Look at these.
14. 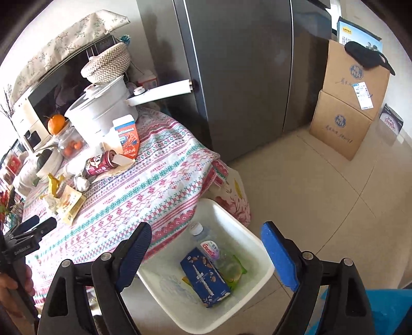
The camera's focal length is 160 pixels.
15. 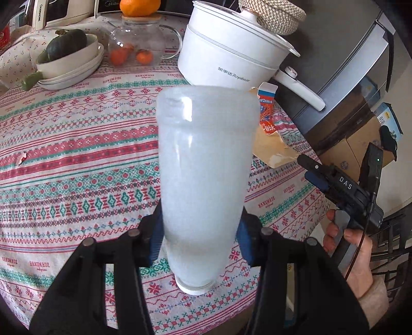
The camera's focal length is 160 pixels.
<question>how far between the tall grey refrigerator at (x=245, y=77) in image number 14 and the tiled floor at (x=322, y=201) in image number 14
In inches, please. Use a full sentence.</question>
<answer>Between the tall grey refrigerator at (x=245, y=77) in image number 14 and the tiled floor at (x=322, y=201) in image number 14, the distance is 22.3 in.</answer>
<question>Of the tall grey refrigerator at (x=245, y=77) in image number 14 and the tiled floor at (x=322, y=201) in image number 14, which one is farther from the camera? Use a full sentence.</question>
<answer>When the tiled floor at (x=322, y=201) in image number 14 and the tall grey refrigerator at (x=245, y=77) in image number 14 are compared by camera distance, the farther is the tiled floor.</answer>
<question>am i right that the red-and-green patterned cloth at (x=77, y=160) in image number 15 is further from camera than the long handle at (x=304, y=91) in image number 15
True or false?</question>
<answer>false</answer>
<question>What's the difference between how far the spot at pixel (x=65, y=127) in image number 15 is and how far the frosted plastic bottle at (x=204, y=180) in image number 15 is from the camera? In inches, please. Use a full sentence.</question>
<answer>Relative to the camera, the spot at pixel (x=65, y=127) in image number 15 is deeper than the frosted plastic bottle at (x=204, y=180) in image number 15 by 4.1 in.</answer>
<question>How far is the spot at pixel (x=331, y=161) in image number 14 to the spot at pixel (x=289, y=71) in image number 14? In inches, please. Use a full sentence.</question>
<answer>In the real scene, the spot at pixel (x=331, y=161) in image number 14 and the spot at pixel (x=289, y=71) in image number 14 are separated by 19.7 in, point to point.</answer>
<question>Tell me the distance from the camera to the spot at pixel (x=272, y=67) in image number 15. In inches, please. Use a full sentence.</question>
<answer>The distance between the lens and the spot at pixel (x=272, y=67) in image number 15 is 9.4 in.</answer>
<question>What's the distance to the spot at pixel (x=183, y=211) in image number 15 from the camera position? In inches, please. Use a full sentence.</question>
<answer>The z-distance from the camera to the spot at pixel (x=183, y=211) in image number 15 is 3.3 in.</answer>
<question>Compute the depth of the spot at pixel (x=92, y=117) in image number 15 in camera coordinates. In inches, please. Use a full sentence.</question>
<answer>The spot at pixel (x=92, y=117) in image number 15 lies at roughly 8.1 in from the camera.</answer>
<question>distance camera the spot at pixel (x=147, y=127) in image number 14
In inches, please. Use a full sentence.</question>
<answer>Seen from the camera, the spot at pixel (x=147, y=127) in image number 14 lies at a depth of 17.4 in.</answer>
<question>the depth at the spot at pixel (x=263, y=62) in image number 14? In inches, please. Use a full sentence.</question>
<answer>The z-distance from the camera to the spot at pixel (x=263, y=62) in image number 14 is 15.3 in.</answer>
